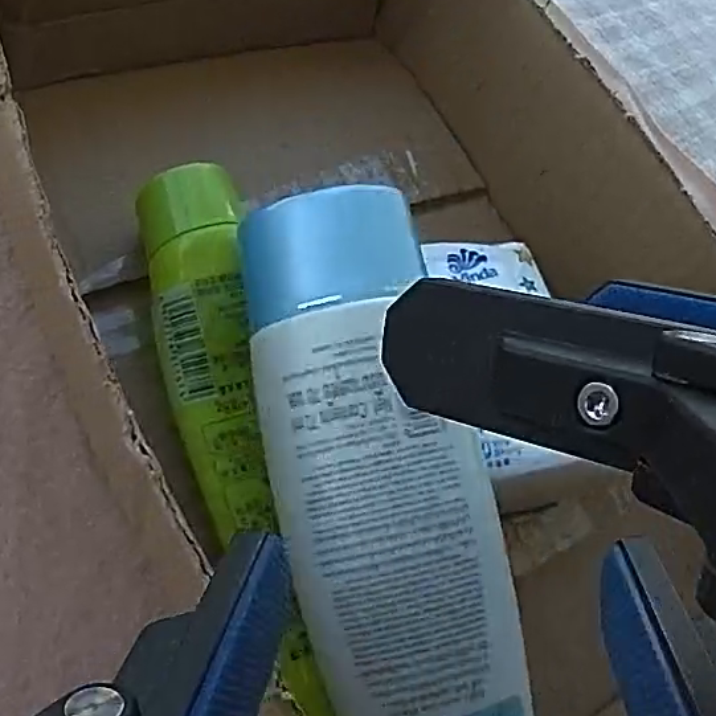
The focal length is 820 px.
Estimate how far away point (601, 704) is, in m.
0.211
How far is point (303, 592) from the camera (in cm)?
16.1
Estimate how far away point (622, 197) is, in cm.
25.2
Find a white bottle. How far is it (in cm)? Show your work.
Pixel: (384, 492)
Opposite edges: (281, 525), (484, 476)
Apparent span = √((484 - 281)² + (525 - 476)²) = 209 px
Physical span ≈ 4.3 cm
Depth = focal length × physical span / apparent span = 820 × 4.3 / 209 = 16.9 cm
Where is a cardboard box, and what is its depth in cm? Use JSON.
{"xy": [295, 39], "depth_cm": 28.0}
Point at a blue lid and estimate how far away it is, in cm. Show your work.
Pixel: (347, 241)
Opposite edges: (242, 271), (413, 227)
Apparent span = √((413 - 242)² + (271 - 227)²) = 177 px
Physical span ≈ 4.1 cm
Depth = focal length × physical span / apparent span = 820 × 4.1 / 177 = 19.0 cm
